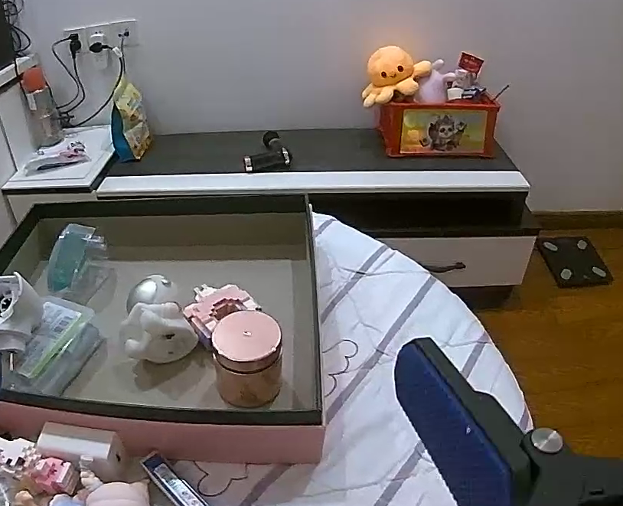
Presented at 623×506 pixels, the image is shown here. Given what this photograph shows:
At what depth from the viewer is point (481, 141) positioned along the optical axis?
127.6 cm

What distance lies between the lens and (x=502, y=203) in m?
1.254

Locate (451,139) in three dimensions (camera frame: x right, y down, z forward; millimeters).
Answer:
(408, -304, 1272)

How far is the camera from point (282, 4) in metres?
1.235

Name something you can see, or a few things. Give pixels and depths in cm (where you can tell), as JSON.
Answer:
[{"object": "white block", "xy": [82, 445], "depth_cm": 24.5}, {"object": "low TV cabinet", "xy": [319, 165], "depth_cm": 125.6}, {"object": "blue-gold bar", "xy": [192, 500], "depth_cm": 24.4}, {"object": "rose-gold jar", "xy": [247, 357], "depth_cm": 28.4}, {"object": "pink block toy", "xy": [214, 308]}, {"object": "green-labelled clear case", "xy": [54, 331]}]

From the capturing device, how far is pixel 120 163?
128.7 cm

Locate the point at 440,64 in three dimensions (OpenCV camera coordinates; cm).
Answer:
(38.5, -50.8, 122.4)

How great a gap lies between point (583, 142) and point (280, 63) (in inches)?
45.14

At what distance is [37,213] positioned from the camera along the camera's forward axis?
1.379 feet

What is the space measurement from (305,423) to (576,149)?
66.40 inches

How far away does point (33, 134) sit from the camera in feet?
4.192

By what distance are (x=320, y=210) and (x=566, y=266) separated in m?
0.968

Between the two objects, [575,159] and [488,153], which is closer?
[488,153]

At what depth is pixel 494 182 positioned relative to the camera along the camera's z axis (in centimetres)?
119.7

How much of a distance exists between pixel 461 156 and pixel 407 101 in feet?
0.756

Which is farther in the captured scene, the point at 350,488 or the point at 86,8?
the point at 86,8

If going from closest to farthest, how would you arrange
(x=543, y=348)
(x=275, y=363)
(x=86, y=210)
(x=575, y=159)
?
1. (x=275, y=363)
2. (x=86, y=210)
3. (x=543, y=348)
4. (x=575, y=159)

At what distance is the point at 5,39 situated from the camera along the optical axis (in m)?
1.120
